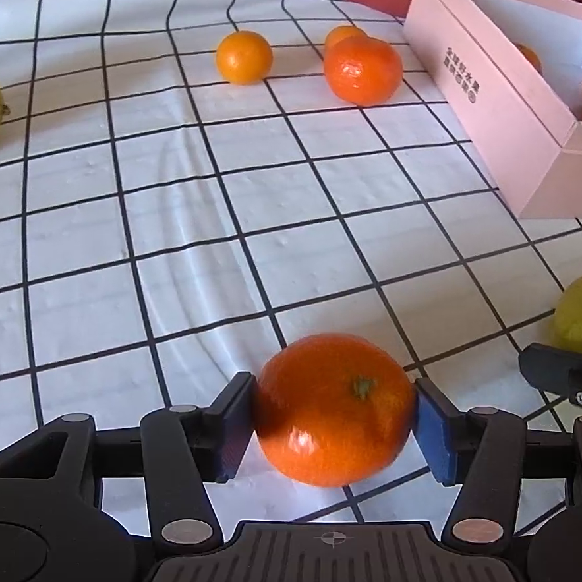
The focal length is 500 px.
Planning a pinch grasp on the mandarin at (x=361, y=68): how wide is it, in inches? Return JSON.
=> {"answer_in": 1.8}
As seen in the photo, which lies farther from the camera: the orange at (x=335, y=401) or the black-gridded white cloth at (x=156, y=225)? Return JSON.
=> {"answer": "black-gridded white cloth"}
